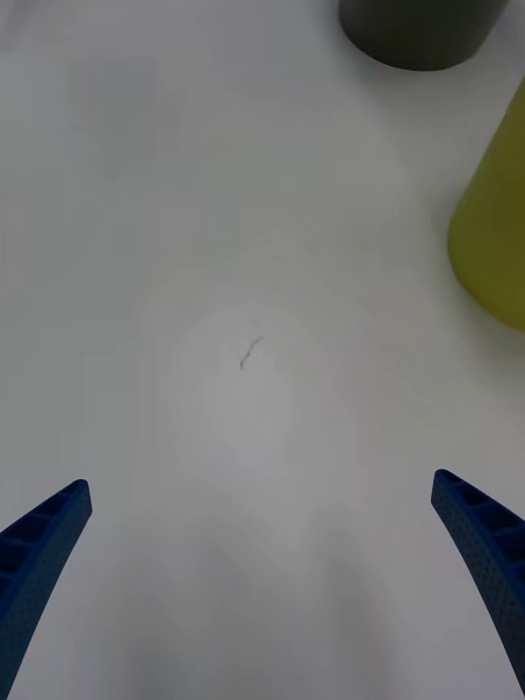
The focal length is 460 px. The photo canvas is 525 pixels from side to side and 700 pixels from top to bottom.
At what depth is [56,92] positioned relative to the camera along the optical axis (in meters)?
0.405

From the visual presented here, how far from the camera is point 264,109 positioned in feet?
1.382

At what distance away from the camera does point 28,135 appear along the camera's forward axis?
38.5 centimetres

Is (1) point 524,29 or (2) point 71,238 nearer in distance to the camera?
(2) point 71,238

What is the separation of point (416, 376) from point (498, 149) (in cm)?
16.1

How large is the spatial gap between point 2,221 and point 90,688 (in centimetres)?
32.8

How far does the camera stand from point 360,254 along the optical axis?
1.231 ft

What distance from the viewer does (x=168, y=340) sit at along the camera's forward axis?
334mm

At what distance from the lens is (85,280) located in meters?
0.343

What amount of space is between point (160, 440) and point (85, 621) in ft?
0.379

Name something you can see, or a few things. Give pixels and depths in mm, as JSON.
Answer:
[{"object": "green bin", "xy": [506, 240], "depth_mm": 306}, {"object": "small dark scuff", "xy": [249, 354], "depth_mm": 337}]

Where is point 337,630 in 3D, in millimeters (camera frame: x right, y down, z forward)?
(47, 175, 279)

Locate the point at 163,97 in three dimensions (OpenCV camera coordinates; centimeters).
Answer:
(-9.0, -23.0, 41.6)

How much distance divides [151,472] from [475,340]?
0.854 feet

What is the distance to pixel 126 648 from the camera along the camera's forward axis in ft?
0.864

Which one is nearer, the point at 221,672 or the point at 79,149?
the point at 221,672

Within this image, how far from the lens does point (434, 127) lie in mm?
425

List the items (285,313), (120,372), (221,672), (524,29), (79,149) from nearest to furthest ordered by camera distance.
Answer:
(221,672) < (120,372) < (285,313) < (79,149) < (524,29)
